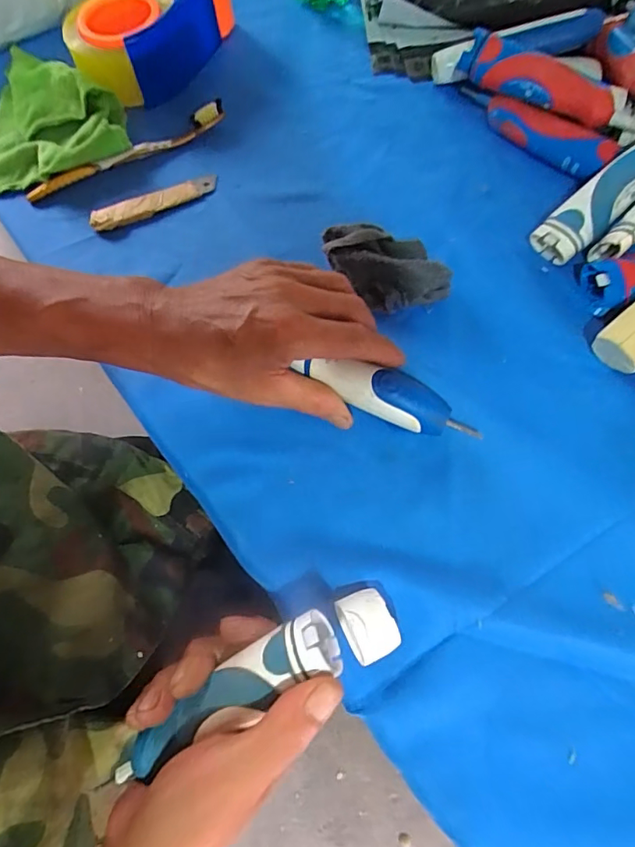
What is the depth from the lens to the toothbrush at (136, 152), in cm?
43.2
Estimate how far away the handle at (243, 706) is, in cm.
25.3
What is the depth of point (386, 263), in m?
0.338
